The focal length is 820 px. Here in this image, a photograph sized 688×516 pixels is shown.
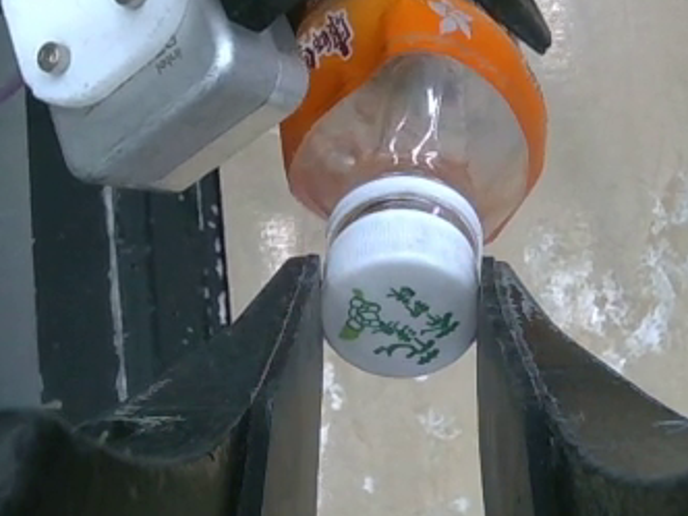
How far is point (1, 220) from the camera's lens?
49.4cm

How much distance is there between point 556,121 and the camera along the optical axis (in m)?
0.461

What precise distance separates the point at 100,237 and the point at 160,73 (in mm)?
370

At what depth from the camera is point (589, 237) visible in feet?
1.508

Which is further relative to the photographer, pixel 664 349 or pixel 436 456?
pixel 664 349

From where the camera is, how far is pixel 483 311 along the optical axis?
0.128 m

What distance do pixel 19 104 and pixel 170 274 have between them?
13.7cm

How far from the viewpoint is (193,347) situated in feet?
1.590

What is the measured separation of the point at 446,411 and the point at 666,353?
1.357ft

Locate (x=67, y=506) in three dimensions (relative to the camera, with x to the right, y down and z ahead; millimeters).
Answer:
(-11, 10, 35)

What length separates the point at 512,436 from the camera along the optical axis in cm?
7.3

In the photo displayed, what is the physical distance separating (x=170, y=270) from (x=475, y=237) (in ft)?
1.180

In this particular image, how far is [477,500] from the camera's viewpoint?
45mm

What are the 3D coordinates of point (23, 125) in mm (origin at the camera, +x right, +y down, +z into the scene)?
(-189, -79, 492)

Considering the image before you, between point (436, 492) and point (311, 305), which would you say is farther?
point (311, 305)

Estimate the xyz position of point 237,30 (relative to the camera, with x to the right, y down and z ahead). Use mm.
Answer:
(-17, -37, 132)

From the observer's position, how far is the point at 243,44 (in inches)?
5.20

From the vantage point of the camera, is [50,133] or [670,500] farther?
[50,133]

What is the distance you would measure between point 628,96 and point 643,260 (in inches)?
3.73

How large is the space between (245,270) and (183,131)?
1.128 ft

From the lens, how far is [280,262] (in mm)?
481

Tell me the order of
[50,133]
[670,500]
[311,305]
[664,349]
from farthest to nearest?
1. [50,133]
2. [664,349]
3. [311,305]
4. [670,500]

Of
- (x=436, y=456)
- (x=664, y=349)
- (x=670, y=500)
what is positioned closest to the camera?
(x=670, y=500)
